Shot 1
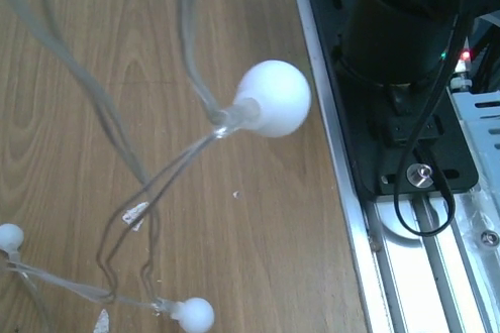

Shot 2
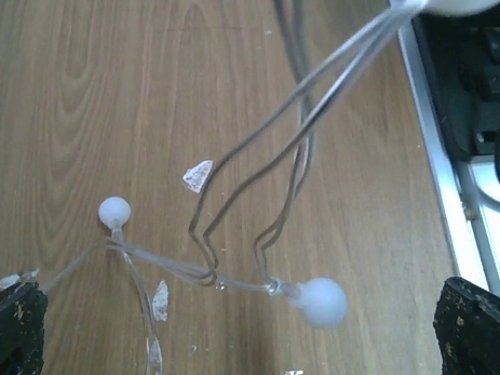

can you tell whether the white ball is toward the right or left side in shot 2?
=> left
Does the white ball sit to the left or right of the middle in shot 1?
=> left
